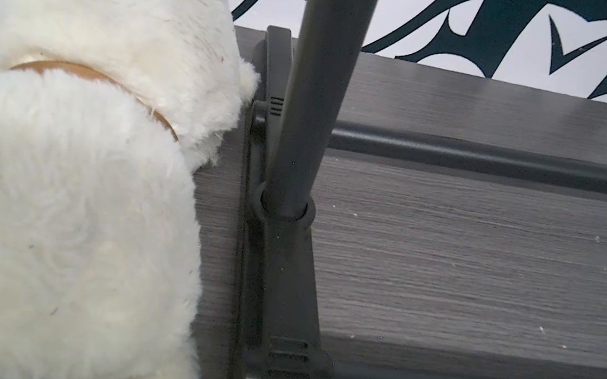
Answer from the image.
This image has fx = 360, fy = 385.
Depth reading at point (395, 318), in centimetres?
20.3 centimeters from the camera.
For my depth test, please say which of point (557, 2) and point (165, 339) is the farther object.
I think point (557, 2).
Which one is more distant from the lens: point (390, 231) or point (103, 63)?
Point (390, 231) is the farther one.
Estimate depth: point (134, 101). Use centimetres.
It's 13.2 centimeters away.
